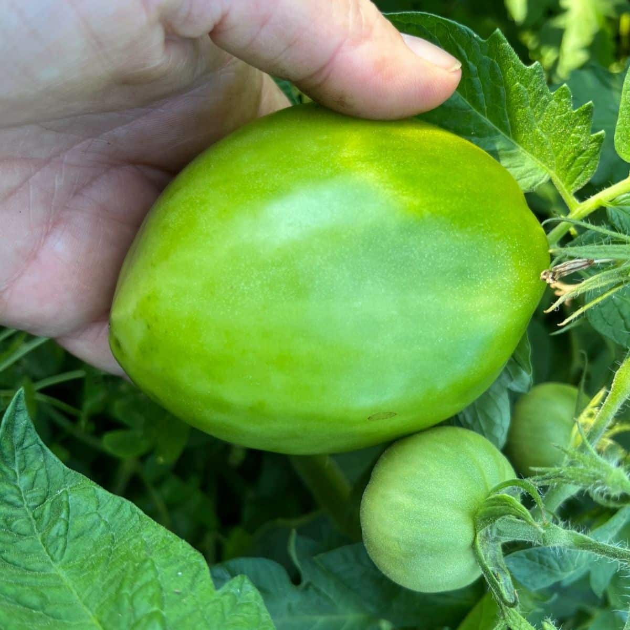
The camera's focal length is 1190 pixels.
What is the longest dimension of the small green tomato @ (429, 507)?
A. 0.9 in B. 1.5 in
B
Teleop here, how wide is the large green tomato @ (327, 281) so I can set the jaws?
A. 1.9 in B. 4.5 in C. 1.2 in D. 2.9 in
D
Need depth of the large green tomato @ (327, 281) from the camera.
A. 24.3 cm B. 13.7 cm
A
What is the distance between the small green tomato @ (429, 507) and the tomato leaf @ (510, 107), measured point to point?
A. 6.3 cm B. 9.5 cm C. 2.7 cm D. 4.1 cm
B
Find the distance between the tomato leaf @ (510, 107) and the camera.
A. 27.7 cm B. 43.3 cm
A
